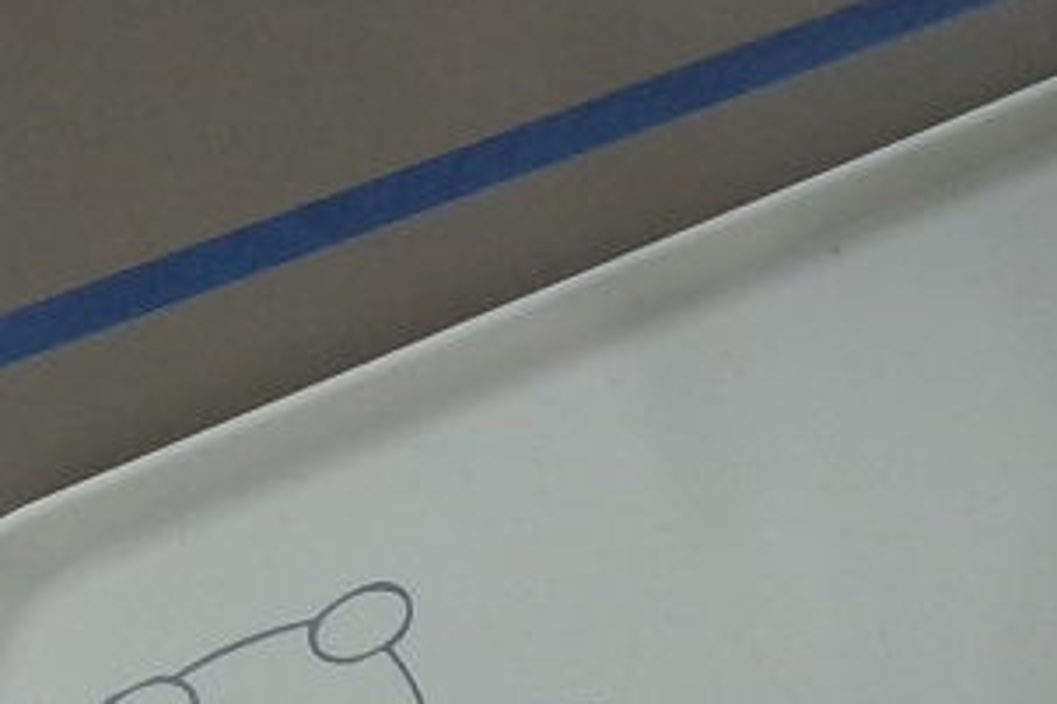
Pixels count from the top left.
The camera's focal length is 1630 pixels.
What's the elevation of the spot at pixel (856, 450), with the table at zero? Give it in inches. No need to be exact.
About 0 inches

